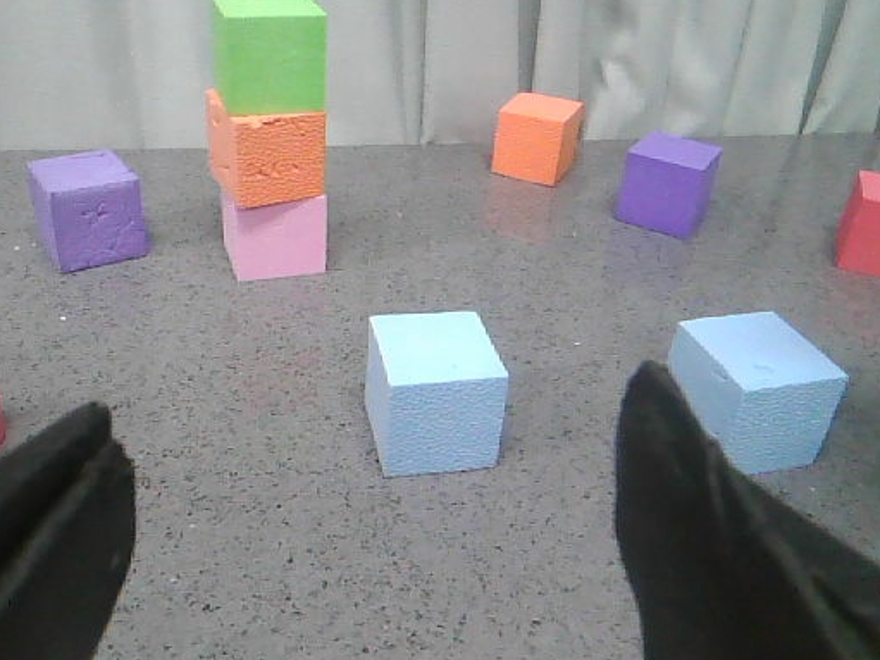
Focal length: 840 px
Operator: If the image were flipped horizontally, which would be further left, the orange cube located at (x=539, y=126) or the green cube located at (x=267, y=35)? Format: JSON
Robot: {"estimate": "the orange cube"}
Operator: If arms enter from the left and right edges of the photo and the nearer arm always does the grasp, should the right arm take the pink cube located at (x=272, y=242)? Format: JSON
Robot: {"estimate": "no"}
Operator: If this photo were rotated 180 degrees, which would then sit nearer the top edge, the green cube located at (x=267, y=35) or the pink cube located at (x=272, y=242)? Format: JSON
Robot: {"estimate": "the pink cube"}
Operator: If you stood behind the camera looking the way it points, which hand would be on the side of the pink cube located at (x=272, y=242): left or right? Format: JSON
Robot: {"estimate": "left"}
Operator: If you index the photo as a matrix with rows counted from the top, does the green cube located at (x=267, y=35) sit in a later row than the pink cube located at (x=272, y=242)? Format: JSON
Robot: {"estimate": "no"}
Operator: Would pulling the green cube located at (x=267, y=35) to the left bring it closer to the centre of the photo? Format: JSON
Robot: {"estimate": "no"}
